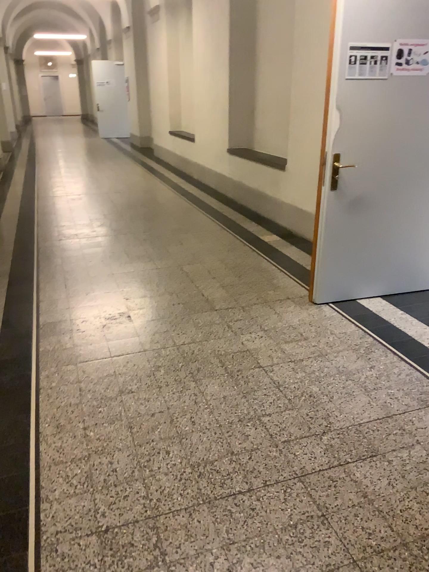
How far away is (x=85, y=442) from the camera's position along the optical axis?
2.12 m

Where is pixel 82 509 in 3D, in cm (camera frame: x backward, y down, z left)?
(-179, 86, 49)

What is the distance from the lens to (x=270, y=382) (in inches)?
101

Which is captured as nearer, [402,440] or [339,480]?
[339,480]

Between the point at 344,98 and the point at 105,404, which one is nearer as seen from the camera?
the point at 105,404

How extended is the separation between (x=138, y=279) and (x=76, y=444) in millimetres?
1968

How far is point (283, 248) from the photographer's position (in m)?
4.61

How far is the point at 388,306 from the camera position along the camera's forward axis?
3428mm

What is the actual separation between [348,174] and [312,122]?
1.52m

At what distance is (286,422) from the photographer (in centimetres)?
225

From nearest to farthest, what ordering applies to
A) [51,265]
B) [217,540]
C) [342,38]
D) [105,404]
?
[217,540] → [105,404] → [342,38] → [51,265]

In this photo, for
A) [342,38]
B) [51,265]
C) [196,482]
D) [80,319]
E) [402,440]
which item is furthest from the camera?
[51,265]

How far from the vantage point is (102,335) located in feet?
10.0

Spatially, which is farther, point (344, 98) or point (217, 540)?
point (344, 98)

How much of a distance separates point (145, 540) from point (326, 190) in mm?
2374

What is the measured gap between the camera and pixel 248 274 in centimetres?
402

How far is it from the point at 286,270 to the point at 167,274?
1020mm

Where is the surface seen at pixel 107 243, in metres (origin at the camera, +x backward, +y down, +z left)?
(-4.75, -0.36, 1.06)

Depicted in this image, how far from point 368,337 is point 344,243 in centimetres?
73

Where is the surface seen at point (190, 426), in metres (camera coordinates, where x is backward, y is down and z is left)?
(-2.22, 0.69, 0.11)

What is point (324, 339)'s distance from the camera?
3.01 metres

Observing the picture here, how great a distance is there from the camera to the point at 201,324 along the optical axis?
3201mm

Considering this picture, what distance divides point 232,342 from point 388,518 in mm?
1423
